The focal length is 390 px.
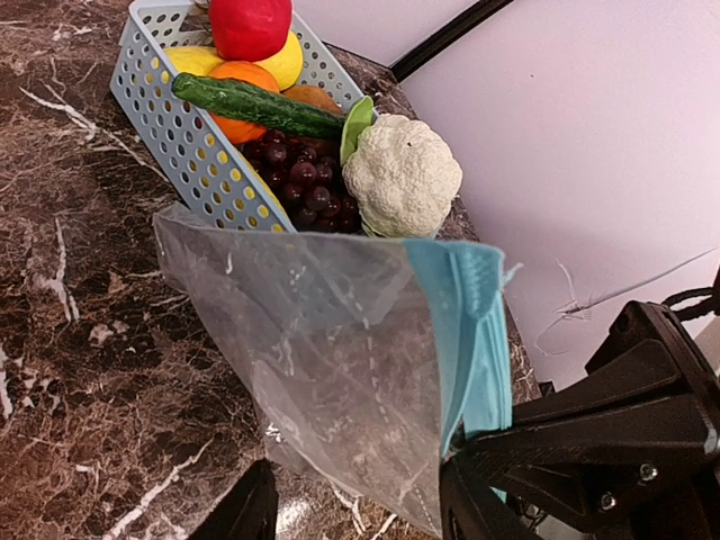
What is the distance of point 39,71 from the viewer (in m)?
0.212

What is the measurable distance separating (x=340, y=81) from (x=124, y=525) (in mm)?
422

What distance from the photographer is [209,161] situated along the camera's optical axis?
23.6cm

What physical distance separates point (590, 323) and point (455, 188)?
482 mm

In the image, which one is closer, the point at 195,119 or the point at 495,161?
the point at 195,119

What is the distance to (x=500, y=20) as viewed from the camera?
0.615 meters

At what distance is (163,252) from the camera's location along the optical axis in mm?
249

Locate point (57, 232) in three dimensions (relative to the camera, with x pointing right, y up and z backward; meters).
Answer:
(-0.189, 0.026, -0.200)

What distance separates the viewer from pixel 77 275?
0.202 m

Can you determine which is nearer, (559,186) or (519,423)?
(519,423)

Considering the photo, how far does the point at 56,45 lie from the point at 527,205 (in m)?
0.735

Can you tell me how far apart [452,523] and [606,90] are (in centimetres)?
72.6

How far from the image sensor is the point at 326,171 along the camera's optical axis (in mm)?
325

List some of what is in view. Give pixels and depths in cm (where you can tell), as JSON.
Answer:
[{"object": "cucumber", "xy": [253, 104], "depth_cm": 23.1}, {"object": "zipper", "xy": [478, 327], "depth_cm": 7.5}, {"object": "cauliflower", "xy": [402, 177], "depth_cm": 30.5}, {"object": "bag", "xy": [315, 327]}, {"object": "red fruit", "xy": [250, 25], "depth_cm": 24.4}, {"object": "light-blue lattice basket", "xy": [169, 124], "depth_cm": 23.7}]

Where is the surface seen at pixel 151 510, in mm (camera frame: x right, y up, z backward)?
(-119, -142, -179)

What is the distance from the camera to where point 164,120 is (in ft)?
0.779

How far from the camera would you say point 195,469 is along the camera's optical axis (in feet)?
0.687

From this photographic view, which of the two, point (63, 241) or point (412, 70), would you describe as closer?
point (63, 241)
